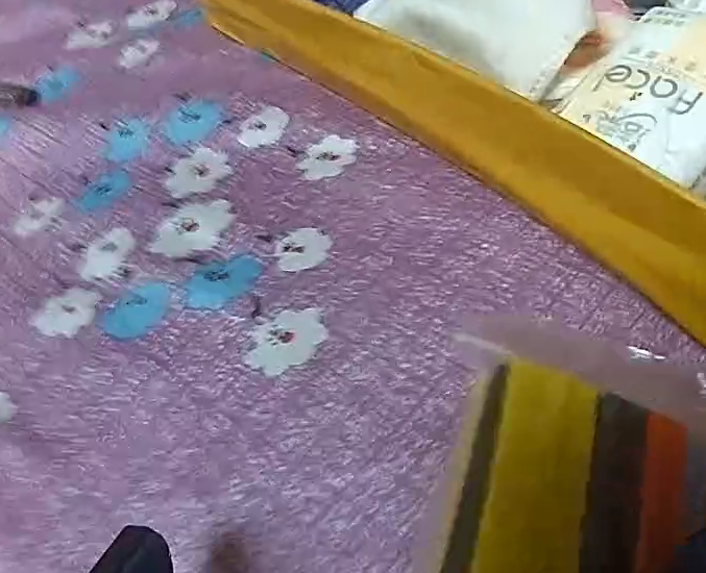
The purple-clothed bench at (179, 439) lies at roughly 15.1 cm from the camera.
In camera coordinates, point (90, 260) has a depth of 19.7 cm.
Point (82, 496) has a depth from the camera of 14.4 cm.
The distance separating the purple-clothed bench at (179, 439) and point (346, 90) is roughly 13.3 cm.
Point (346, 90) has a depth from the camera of 22.0 cm.
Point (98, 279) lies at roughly 19.0 cm from the camera.
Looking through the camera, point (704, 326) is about 13.9 cm away.
